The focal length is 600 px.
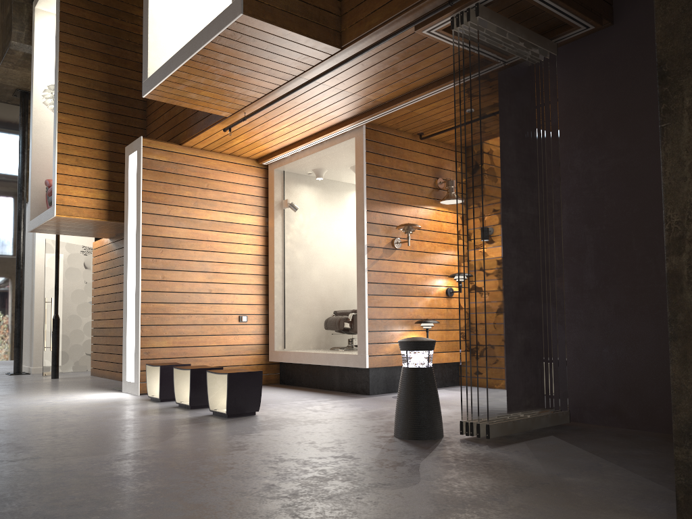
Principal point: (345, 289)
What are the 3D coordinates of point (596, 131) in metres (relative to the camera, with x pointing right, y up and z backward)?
(1.96, 1.23, -4.67)

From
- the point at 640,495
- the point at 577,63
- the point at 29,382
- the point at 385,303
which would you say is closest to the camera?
the point at 640,495

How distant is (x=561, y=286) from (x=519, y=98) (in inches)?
56.8

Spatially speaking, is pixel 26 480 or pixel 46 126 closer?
pixel 26 480

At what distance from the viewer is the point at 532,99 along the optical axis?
14.7 ft

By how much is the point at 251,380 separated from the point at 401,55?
3.07m

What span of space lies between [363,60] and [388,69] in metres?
0.30

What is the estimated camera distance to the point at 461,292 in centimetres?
420

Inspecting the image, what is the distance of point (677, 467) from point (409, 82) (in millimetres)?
4326

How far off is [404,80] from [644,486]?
4083 mm

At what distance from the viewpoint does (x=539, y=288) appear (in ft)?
14.4

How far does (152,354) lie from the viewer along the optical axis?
7.11m

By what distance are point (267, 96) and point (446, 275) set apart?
3036mm

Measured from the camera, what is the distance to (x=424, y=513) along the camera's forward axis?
2466mm

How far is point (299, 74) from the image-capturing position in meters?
5.46

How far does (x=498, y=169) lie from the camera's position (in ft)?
13.7

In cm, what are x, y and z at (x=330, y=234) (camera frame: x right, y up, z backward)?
(-22, 80, -867)

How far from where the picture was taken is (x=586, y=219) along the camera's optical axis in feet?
15.5

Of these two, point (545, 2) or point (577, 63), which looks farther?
point (577, 63)

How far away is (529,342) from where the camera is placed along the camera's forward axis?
429 centimetres

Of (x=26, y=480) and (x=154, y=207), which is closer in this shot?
(x=26, y=480)

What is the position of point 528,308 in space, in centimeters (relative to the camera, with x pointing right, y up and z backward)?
(131, -14, -431)

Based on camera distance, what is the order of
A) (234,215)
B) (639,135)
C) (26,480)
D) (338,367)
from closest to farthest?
(26,480)
(639,135)
(338,367)
(234,215)
